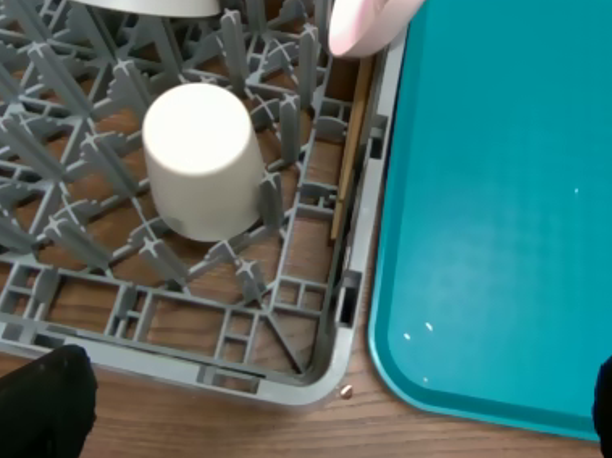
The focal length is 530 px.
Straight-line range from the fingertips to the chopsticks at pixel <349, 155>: 29 centimeters.
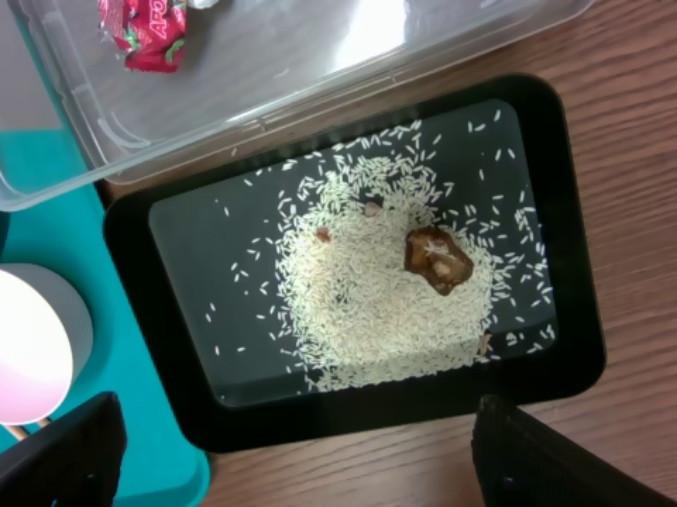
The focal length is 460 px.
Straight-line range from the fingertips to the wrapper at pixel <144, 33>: 22 centimeters.
